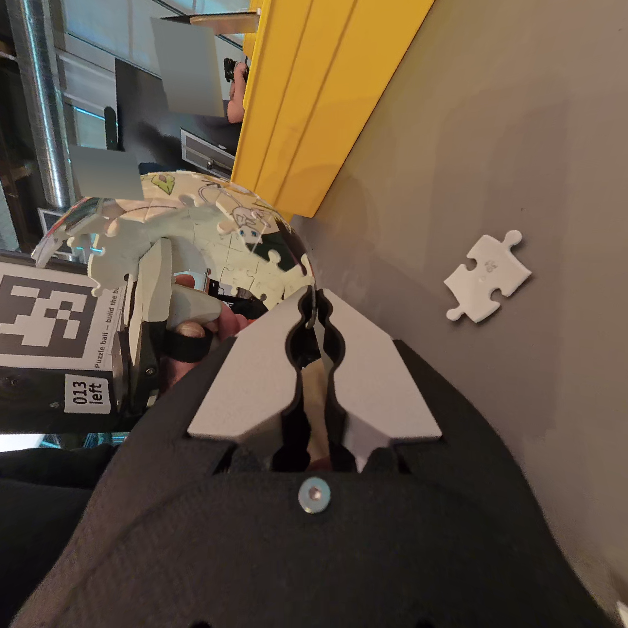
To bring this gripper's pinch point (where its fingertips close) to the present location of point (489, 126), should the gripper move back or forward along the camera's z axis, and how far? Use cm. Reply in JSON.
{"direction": "back", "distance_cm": 2.9}

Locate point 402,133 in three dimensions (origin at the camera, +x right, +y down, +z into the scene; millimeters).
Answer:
(62, -128, 187)

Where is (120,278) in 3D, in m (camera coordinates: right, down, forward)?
(-0.126, -0.023, 0.172)

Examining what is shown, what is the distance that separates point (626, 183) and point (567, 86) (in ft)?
0.16

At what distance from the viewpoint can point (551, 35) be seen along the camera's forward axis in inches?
4.13

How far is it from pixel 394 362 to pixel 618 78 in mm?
115

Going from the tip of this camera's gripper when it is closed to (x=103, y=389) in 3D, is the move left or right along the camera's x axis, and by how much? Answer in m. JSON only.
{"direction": "left", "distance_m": 0.183}

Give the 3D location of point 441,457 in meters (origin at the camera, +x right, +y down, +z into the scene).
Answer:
(0.029, 0.033, 0.060)

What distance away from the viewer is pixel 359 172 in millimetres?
236

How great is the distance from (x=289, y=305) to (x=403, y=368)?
0.05 m

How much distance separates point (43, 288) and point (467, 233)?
73.6 centimetres

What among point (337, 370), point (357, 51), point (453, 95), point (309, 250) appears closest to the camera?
point (337, 370)

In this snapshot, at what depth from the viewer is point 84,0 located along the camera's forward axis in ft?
9.96

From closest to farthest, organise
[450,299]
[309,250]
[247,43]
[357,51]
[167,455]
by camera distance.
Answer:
[167,455], [450,299], [357,51], [309,250], [247,43]

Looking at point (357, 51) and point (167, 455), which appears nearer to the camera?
point (167, 455)

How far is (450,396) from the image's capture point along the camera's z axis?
7.4cm

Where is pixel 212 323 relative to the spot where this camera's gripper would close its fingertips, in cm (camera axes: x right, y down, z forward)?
(-9.3, 2.3, 8.8)

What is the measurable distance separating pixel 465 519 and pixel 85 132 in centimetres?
541.3

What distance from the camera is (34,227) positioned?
3605 mm

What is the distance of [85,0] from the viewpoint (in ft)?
9.96

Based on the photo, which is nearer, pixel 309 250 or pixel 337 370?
pixel 337 370

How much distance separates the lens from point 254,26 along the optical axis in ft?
2.90

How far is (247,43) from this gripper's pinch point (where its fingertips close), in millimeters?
1610

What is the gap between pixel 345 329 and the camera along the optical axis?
0.326 feet

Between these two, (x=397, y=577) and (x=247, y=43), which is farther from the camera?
(x=247, y=43)

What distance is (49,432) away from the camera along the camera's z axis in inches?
7.59

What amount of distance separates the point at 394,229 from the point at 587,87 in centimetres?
9.7
